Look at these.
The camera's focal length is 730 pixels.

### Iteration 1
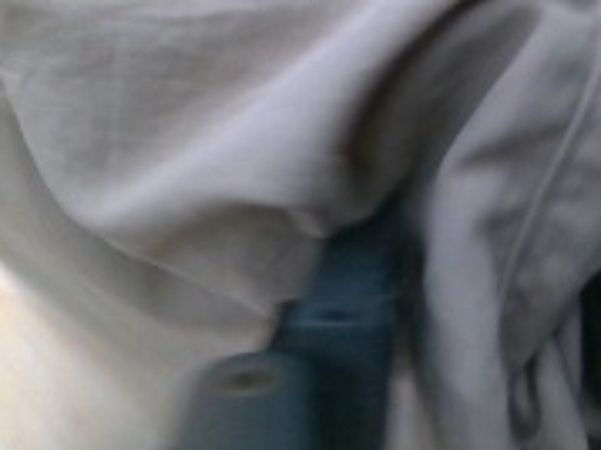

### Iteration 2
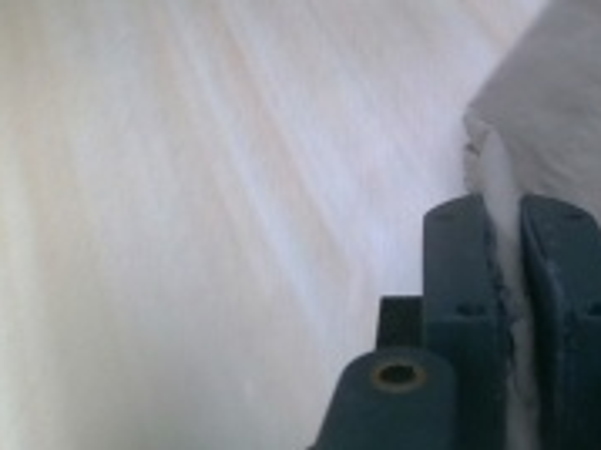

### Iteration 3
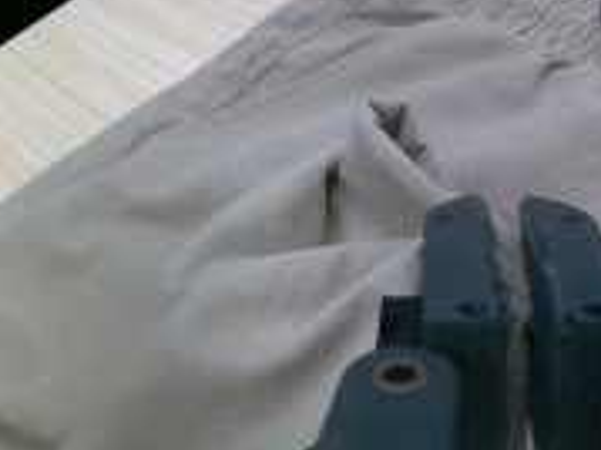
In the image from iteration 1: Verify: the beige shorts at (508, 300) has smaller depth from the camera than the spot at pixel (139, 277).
yes
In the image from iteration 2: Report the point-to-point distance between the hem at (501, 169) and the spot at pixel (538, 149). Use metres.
The estimated distance from the spot at pixel (538, 149) to the hem at (501, 169) is 0.010 m.
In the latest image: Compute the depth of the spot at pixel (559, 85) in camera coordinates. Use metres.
The z-distance from the camera to the spot at pixel (559, 85) is 0.234 m.
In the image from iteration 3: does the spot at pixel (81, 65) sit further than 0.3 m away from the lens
yes
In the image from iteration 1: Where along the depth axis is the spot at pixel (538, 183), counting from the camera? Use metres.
The estimated depth of the spot at pixel (538, 183) from the camera is 0.082 m.
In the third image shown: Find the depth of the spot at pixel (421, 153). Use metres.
The z-distance from the camera to the spot at pixel (421, 153) is 0.230 m.
